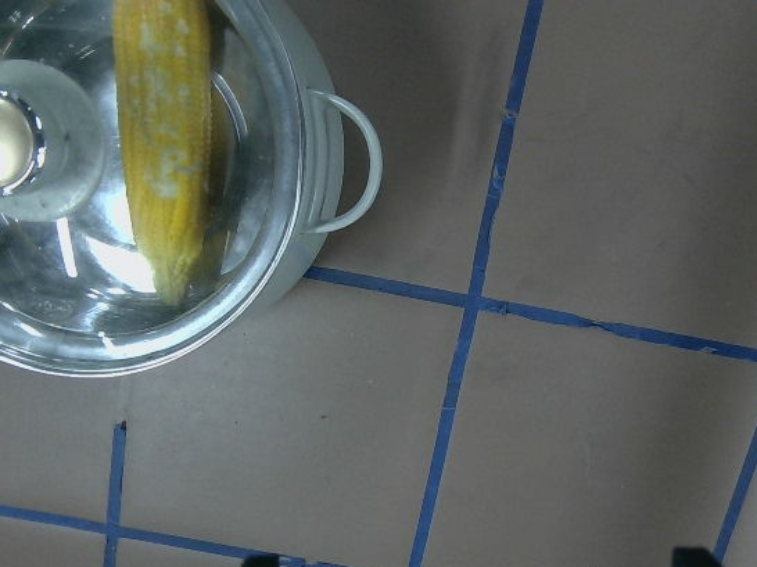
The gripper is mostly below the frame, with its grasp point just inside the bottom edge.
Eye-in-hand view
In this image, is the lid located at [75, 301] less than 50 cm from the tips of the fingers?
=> Yes.
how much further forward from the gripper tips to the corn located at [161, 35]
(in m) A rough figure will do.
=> Looks like 0.20 m.
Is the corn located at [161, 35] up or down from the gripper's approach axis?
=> Shift up.
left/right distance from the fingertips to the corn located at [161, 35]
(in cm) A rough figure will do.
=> About 15 cm to the left, I think.
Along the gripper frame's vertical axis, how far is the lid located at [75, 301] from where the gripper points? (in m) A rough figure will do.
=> Go 0.05 m up.
